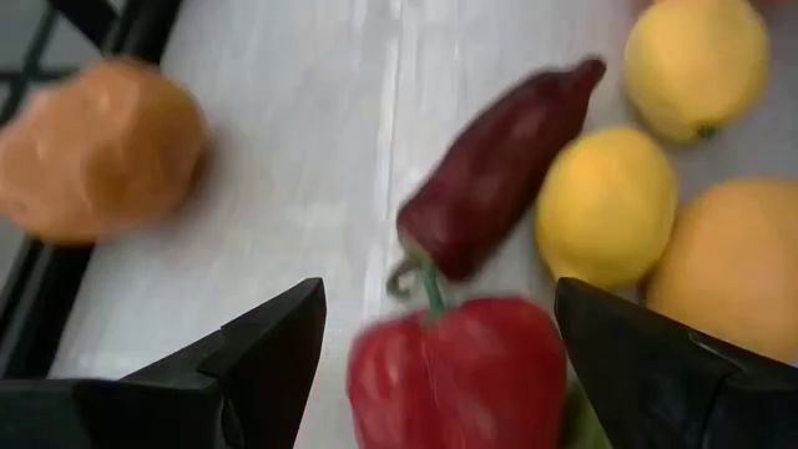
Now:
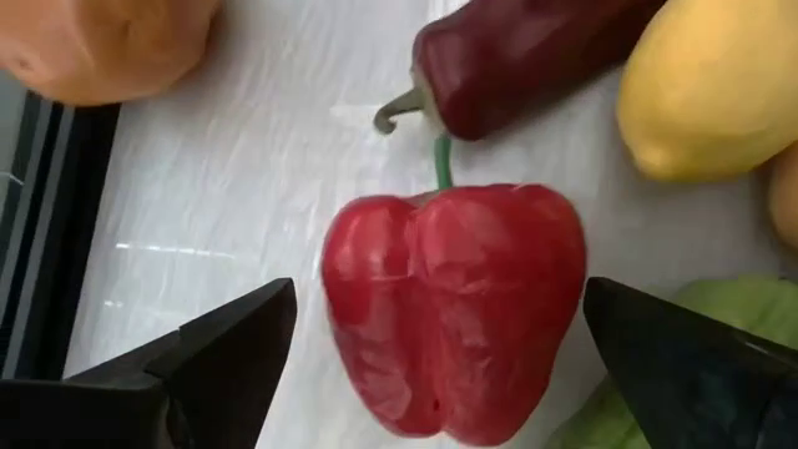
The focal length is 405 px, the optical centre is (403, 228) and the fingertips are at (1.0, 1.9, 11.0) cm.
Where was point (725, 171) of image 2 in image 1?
[618, 280]
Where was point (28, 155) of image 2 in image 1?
out of view
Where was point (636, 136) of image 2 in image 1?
[553, 259]
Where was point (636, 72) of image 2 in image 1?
[546, 214]
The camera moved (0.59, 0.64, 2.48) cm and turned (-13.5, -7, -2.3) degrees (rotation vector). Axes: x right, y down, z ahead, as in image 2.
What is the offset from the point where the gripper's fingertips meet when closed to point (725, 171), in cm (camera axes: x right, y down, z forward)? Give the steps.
Match in image 1: (618, 280)
Lens distortion: small
Corrected for the turn = (618, 280) rotated by (13.5, 7, 2.3) degrees = (684, 195)
Parallax in x = 684 - 725 = -41 px
Pixels from centre = 684 - 403 = 281 px
Depth = (focal length * move right - pixels from centre * move ahead) / parallax = (405 * 0.59 - 281 * 2.48) / (-41) = (238.95 - 696.88) / (-41) = -457.93 / (-41) = 11.2 cm
Right of the camera = (x - centre x) * depth / focal length = (725 - 403) * 11.2 / 405 = 8.9 cm
Down from the camera = (y - centre y) * depth / focal length = (171 - 228) * 11.2 / 405 = -1.6 cm
From the fingertips = (right, down, depth) - fingertips = (8.9, -1.6, 11.2) - (1.0, 1.9, 11.0) = (7.9, -3.5, 0.2) cm
Between the fingers? no
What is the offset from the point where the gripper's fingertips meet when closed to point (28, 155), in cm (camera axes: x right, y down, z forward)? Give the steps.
Match in image 1: out of view, so can't triangulate
Depth by eye ≈ 17.2 cm
Right of the camera ≈ -16.2 cm
Down from the camera ≈ -3.2 cm
From the fingertips = (right, down, depth) - fingertips = (-16.2, -3.2, 17.2) - (1.0, 1.9, 11.0) = (-17.2, -5.1, 6.2) cm
Between the fingers? no
